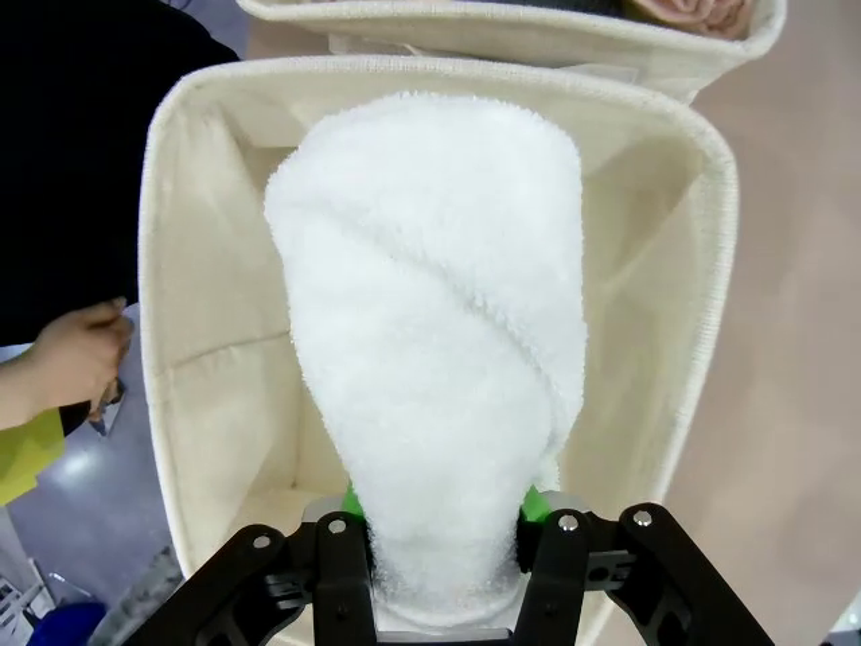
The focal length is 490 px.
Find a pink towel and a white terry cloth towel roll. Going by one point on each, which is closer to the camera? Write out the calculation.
Pink towel: pixel (719, 19), depth ≈ 14.1 cm
White terry cloth towel roll: pixel (423, 211), depth ≈ 8.4 cm
Comparison: 8.4 < 14.1
Closer: white terry cloth towel roll
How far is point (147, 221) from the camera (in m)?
0.163
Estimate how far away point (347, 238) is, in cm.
8.7
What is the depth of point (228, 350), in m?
0.219
